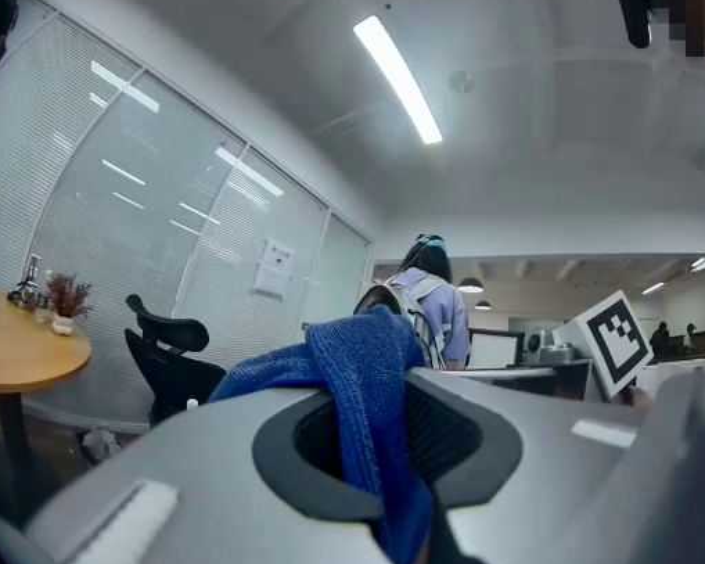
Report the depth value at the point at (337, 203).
around 97.5 inches
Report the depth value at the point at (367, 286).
around 119.5 inches
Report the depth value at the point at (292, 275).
around 81.2 inches
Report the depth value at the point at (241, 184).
around 62.1 inches
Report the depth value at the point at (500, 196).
around 83.8 inches
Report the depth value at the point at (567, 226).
around 61.3 inches
